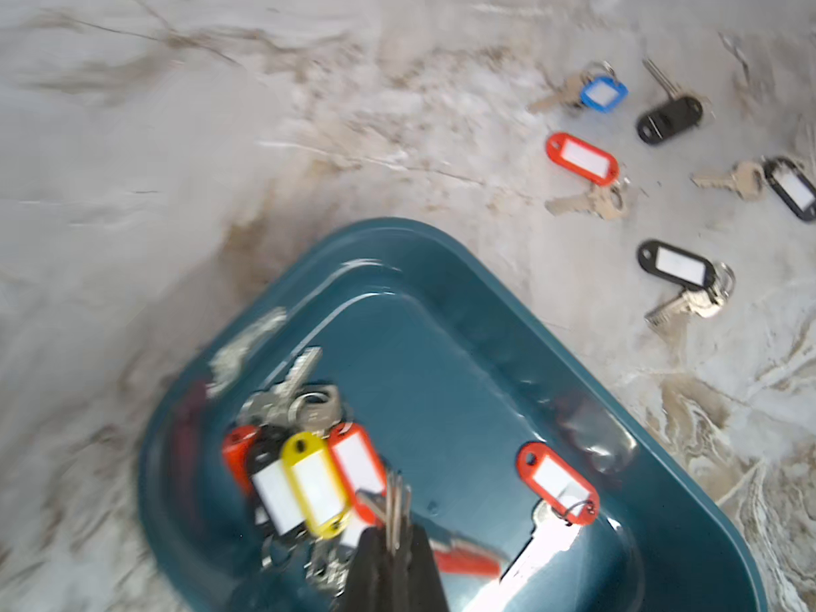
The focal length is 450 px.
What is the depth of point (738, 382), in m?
0.272
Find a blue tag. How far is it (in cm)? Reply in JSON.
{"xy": [605, 91], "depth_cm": 28.8}
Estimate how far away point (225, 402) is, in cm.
22.3
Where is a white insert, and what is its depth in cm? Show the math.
Position in the image: (680, 266)
Edge pixels: (655, 256), (705, 275)
Size in pixels = √((705 − 655)² + (275 − 256)²) = 53 px
True size ≈ 3.2 cm
Depth = focal length × true size ÷ size in pixels = 450 × 3.2 ÷ 53 = 27.2 cm
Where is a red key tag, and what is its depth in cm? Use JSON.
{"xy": [552, 477], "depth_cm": 23.8}
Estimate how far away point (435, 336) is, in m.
0.245
